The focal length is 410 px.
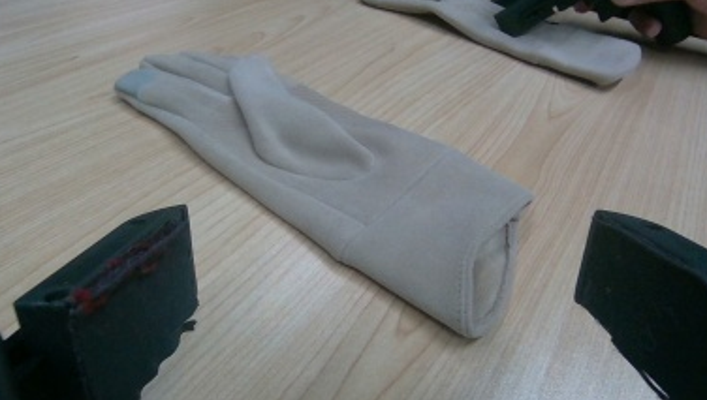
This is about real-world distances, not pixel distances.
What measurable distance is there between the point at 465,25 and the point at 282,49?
15.5cm

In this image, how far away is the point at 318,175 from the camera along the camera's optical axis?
0.201 metres

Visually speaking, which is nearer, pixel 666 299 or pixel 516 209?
pixel 666 299

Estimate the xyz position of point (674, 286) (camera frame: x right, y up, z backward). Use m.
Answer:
(0.052, -0.014, -0.066)

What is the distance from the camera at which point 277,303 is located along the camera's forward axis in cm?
14.9

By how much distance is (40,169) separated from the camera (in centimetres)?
19.2

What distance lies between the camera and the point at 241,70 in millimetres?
241

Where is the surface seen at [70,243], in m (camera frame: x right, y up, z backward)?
(-0.115, -0.018, -0.162)

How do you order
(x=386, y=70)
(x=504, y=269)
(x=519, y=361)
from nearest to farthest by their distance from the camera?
(x=519, y=361) → (x=504, y=269) → (x=386, y=70)

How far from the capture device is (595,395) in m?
0.132

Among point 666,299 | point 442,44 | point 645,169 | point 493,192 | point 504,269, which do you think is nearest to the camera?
point 666,299

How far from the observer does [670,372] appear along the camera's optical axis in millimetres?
68

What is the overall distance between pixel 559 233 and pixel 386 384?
109mm

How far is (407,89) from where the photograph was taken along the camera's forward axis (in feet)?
0.905

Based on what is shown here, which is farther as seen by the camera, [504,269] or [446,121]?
[446,121]

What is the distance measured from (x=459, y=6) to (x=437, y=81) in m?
0.123

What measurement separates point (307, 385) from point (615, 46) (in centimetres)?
34.9

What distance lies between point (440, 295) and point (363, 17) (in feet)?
0.971

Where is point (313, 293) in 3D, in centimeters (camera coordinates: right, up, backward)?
(-1.5, -3.5, -15.3)

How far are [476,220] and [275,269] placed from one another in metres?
0.086

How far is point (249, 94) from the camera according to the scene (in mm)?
224

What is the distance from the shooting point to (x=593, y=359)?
0.463 ft

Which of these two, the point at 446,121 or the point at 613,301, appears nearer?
the point at 613,301
